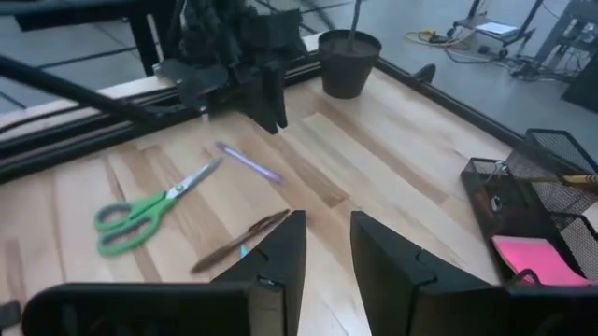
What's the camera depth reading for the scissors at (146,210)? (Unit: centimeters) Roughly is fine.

I'd estimate 39 cm.

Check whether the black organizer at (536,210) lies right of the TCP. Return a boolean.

true

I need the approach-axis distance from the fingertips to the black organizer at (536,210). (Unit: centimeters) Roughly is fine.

Approx. 26 cm.

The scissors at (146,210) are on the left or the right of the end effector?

Easy: left.

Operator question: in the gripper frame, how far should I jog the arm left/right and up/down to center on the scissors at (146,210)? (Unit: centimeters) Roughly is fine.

It's 21 cm left and 13 cm down in the gripper's frame.

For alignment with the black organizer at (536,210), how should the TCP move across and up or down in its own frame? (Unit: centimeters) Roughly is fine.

It's 30 cm right and 13 cm down.

